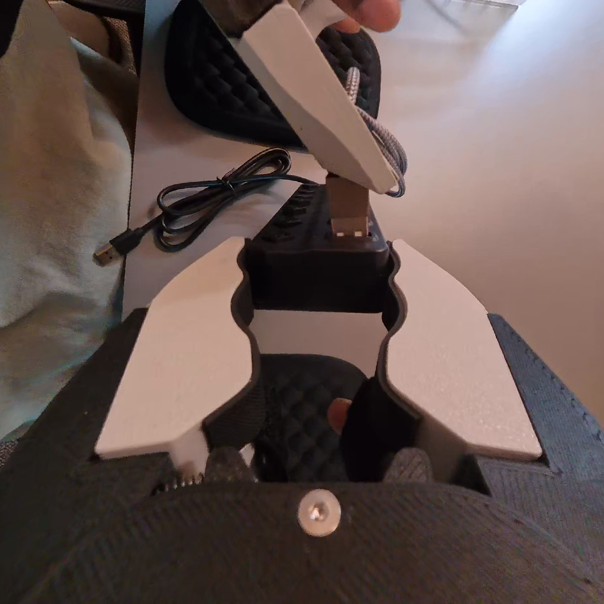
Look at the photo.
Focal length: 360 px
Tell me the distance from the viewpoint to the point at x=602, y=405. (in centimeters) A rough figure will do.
~37 centimeters
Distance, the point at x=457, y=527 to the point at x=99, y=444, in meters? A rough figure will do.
~0.06 meters
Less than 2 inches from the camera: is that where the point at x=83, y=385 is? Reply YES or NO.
NO
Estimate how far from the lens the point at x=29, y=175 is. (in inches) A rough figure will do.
~9 inches
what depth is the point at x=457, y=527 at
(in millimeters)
~51 millimeters
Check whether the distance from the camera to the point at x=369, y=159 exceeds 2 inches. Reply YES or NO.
YES
